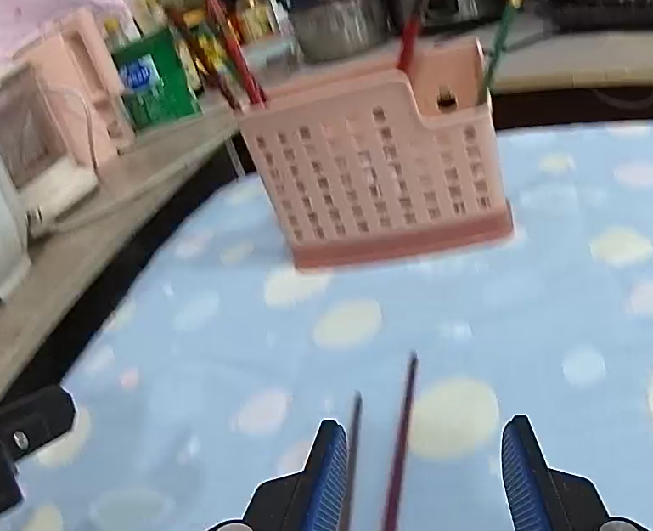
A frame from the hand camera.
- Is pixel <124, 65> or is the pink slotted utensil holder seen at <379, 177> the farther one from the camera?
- The farther one is pixel <124, 65>.
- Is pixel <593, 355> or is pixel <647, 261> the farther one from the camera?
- The farther one is pixel <647, 261>.
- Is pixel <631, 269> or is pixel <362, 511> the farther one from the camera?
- The farther one is pixel <631, 269>.
